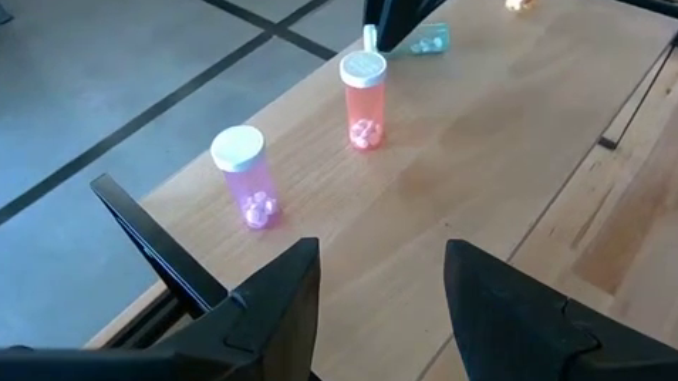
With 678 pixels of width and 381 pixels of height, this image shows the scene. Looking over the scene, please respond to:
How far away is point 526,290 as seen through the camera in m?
0.077

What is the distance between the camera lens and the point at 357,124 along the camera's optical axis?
29.0 centimetres

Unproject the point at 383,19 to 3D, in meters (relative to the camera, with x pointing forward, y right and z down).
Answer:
(0.339, 0.033, -0.127)

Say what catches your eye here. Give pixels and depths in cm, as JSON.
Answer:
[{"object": "upright red-orange bottle", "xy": [364, 101], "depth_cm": 27.1}, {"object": "pink bottle", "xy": [246, 176], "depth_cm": 23.1}]

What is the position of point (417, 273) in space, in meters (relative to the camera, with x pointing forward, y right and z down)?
(0.243, 0.041, 0.044)

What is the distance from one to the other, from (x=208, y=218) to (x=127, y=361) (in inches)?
9.86

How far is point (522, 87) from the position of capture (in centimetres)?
32.4

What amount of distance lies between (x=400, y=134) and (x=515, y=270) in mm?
226

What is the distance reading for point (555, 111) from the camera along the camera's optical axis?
30.6 centimetres

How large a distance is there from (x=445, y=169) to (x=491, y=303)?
0.692 ft

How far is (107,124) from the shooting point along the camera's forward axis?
5.929 feet

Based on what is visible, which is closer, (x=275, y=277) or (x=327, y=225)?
(x=275, y=277)

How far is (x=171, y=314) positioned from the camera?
0.370 metres

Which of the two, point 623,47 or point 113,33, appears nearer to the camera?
point 623,47

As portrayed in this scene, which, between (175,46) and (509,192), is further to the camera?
(175,46)

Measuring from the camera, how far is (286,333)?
2.69 inches

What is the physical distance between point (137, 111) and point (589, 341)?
1.996 metres

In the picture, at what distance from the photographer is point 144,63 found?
2040 mm
